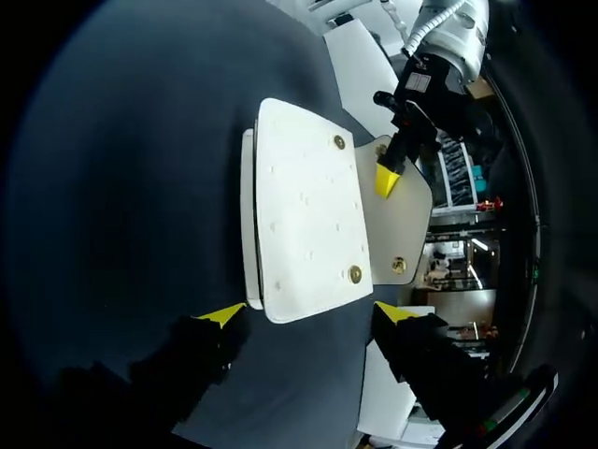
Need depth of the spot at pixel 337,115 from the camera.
~38.0 cm
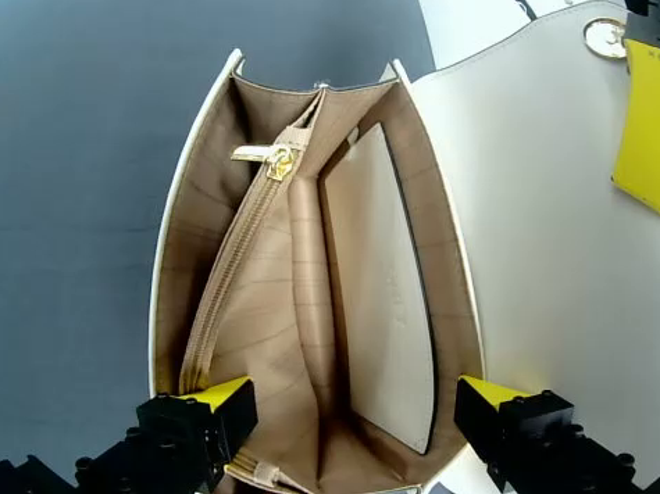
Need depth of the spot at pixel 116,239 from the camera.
~14.5 cm
